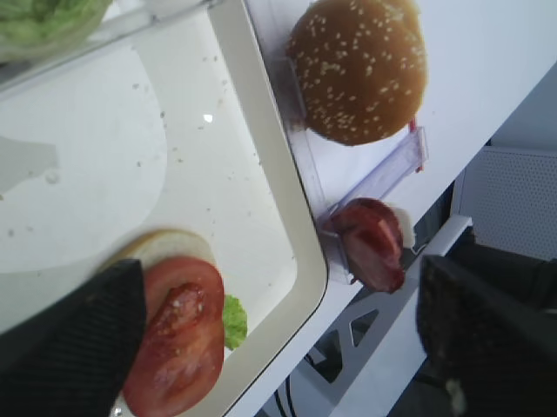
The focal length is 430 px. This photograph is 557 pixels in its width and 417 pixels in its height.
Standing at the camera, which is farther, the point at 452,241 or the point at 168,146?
the point at 452,241

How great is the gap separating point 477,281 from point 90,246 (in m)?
0.188

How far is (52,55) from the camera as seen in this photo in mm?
171

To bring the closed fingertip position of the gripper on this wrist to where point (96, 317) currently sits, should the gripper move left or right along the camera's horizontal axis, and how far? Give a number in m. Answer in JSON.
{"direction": "left", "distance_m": 0.040}

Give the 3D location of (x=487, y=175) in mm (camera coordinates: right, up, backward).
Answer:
(922, 60, -1902)

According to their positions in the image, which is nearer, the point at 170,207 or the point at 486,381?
the point at 486,381

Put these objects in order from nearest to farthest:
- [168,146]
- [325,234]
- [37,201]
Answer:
1. [37,201]
2. [168,146]
3. [325,234]

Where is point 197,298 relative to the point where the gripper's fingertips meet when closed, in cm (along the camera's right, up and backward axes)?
(-4.6, -3.3, -11.4)

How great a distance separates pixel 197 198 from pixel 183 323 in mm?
74

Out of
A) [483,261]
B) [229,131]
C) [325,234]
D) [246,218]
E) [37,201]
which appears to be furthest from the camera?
[483,261]

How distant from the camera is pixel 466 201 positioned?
1.974m

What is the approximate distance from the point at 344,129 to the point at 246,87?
2.57 inches

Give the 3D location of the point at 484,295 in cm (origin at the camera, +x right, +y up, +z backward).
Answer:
(4.4, -2.3, -9.2)

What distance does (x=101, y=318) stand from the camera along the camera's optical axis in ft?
0.310

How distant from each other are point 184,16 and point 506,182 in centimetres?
190.8

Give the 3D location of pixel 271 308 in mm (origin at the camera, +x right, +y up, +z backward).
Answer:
(-7, -92, -327)

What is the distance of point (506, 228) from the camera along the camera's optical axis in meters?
1.846

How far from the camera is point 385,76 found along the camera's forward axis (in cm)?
22.9

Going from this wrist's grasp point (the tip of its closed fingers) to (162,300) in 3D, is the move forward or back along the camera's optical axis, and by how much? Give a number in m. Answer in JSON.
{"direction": "forward", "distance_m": 0.103}

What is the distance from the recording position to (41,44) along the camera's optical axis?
0.162 m

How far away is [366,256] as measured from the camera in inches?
11.87

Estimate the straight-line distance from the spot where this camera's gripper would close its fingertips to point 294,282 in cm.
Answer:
22.3

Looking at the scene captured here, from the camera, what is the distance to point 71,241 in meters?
0.215

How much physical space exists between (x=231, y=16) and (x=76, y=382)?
0.685 ft

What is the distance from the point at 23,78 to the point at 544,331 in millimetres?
206

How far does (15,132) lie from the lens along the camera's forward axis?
18.9cm

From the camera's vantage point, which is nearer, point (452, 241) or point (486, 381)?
point (486, 381)
